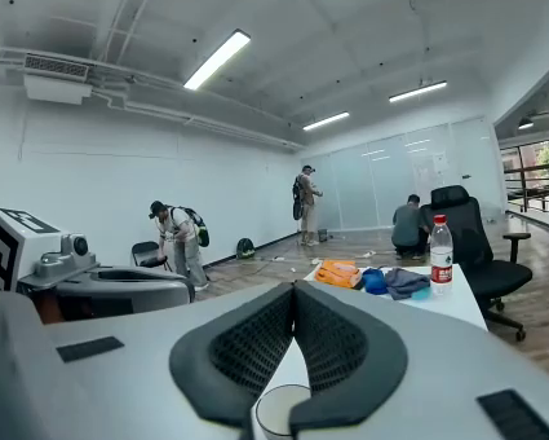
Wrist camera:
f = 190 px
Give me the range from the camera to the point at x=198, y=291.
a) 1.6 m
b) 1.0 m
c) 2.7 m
c
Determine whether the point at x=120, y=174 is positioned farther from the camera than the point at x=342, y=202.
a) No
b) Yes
a
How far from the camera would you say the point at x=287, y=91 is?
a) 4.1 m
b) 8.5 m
a
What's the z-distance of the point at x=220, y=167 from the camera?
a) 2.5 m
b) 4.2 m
b
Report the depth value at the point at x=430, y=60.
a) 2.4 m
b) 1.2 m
a
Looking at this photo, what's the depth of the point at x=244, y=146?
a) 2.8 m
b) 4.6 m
b
